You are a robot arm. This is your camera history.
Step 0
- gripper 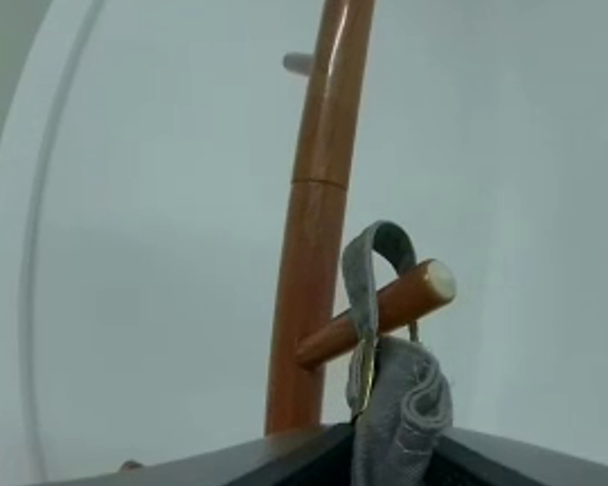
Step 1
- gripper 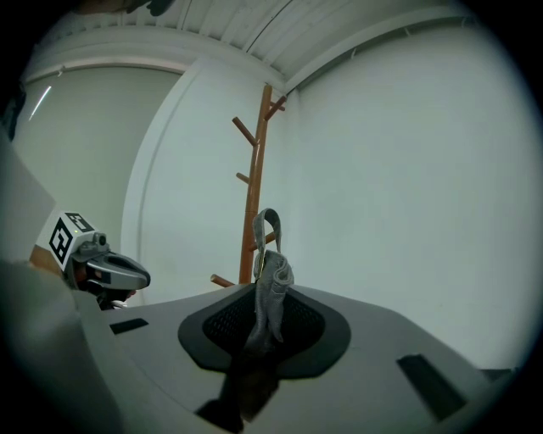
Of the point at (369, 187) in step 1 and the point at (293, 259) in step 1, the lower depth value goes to the point at (369, 187) in step 1.
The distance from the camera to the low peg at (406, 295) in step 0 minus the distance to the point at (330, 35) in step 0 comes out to -0.071 m.
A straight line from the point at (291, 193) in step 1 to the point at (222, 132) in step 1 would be 0.632 m long.
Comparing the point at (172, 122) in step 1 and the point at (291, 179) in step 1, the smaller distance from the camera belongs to the point at (172, 122) in step 1.
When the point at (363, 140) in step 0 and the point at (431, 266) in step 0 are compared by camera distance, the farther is the point at (363, 140) in step 0.
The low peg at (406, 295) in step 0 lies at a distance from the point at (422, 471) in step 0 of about 0.057 m.
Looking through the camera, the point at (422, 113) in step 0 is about 0.736 m away.
